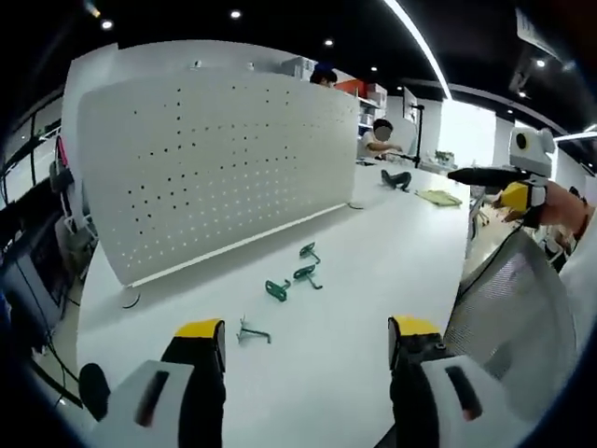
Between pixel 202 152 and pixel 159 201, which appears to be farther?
pixel 202 152

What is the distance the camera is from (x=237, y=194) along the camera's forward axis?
0.38 meters

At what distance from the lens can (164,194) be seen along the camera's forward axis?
0.28 metres

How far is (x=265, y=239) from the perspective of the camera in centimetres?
45.8

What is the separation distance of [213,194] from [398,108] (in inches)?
234.33

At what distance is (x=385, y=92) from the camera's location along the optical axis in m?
4.04

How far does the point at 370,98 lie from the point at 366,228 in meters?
4.90

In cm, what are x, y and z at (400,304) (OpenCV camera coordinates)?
(16.1, 12.6, 28.1)

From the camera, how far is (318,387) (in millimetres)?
170

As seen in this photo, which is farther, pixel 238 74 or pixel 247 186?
pixel 247 186

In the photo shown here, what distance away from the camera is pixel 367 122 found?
3.64 m

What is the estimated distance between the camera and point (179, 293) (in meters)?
0.28

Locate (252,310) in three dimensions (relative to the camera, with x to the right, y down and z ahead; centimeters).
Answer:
(-7.7, 12.3, 27.4)

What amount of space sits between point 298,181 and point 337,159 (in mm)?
157

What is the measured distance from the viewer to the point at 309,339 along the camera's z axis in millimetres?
233

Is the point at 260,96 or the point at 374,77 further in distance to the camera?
the point at 374,77

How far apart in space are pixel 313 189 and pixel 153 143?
0.41m
